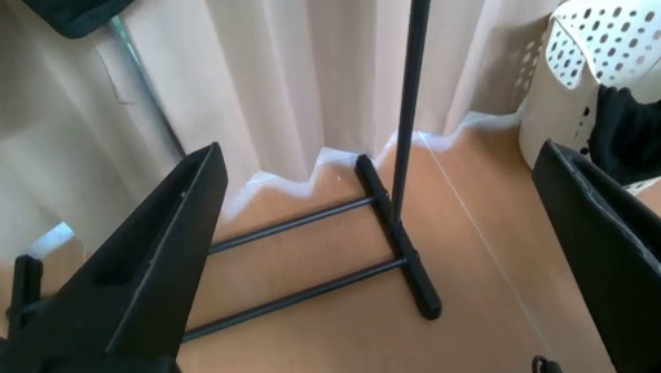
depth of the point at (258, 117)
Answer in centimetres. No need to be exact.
85 cm
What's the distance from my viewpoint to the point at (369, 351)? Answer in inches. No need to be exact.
31 in
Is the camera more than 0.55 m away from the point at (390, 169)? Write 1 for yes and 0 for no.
1
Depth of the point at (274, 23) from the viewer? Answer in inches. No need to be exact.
26 in
